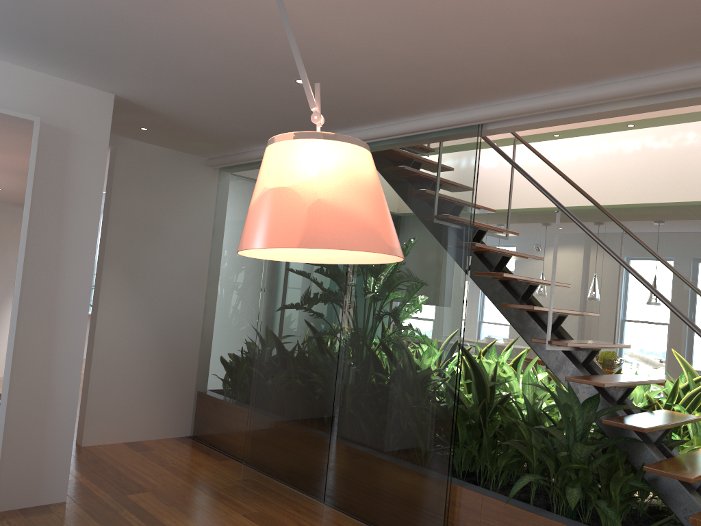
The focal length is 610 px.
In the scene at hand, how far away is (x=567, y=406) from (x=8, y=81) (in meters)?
3.52

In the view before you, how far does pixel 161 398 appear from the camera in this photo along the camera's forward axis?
493 cm

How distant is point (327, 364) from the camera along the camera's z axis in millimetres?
3904

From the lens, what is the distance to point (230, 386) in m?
4.75

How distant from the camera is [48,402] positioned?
335 centimetres

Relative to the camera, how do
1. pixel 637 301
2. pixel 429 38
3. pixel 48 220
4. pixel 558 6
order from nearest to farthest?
pixel 558 6 < pixel 429 38 < pixel 48 220 < pixel 637 301

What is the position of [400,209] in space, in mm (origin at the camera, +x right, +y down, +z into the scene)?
(293, -313, 3583)

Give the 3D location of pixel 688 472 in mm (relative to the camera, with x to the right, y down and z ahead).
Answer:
(1471, 914, 2643)

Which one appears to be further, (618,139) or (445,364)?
(618,139)

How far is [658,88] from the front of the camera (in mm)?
2489

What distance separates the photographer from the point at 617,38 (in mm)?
2228

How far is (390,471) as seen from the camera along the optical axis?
3.43 meters

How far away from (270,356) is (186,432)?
51.8 inches

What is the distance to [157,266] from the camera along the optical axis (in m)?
4.88

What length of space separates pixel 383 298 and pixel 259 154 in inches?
65.0

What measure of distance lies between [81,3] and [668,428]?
10.6 ft

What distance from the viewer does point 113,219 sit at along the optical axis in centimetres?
462

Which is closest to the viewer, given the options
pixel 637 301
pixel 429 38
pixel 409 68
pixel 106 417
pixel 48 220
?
pixel 429 38

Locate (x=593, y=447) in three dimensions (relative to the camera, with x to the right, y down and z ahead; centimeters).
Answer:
(106, 80, 264)

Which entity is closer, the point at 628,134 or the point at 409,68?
the point at 409,68

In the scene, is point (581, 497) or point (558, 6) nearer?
point (558, 6)

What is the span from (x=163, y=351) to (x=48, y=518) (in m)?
1.87

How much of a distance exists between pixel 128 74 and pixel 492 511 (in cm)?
290
